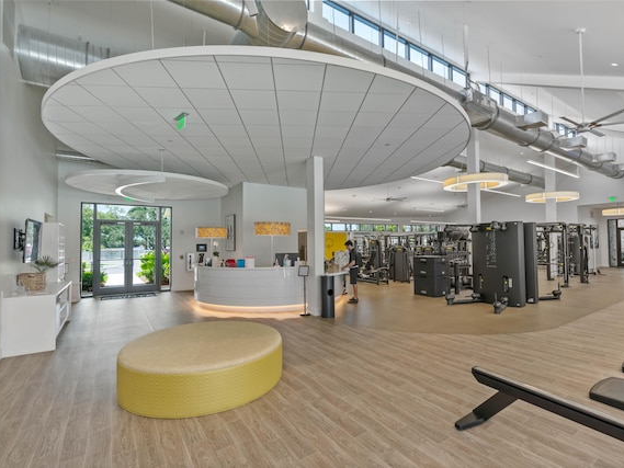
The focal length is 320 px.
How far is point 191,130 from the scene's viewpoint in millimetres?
5231

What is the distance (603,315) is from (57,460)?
855 cm

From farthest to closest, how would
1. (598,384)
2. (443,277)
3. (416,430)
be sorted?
(443,277), (598,384), (416,430)

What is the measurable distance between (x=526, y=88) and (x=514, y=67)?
3120mm

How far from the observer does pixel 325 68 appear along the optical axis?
334cm

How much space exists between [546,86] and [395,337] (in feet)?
23.4

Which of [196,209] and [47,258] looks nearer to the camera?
[47,258]

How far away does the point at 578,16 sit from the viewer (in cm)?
462

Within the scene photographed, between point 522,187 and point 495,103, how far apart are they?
564 inches

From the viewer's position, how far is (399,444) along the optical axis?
2.29 meters

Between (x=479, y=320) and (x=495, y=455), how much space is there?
427 cm

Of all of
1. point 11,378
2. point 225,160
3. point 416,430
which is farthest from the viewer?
point 225,160

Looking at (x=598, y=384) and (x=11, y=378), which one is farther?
(x=11, y=378)

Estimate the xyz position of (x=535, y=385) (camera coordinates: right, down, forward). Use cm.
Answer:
(228, 154, 315)

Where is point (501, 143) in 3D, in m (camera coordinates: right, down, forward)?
(7.51, -3.60, 12.24)

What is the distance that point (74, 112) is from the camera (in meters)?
4.38

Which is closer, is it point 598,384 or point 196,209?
point 598,384

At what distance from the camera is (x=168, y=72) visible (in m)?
3.41

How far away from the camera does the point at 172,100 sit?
406 centimetres

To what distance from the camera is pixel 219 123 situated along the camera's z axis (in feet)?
16.0

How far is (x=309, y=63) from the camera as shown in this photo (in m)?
3.24

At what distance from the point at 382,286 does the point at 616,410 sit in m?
8.45

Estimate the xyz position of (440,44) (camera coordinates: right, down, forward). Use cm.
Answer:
(315, -464, 762)
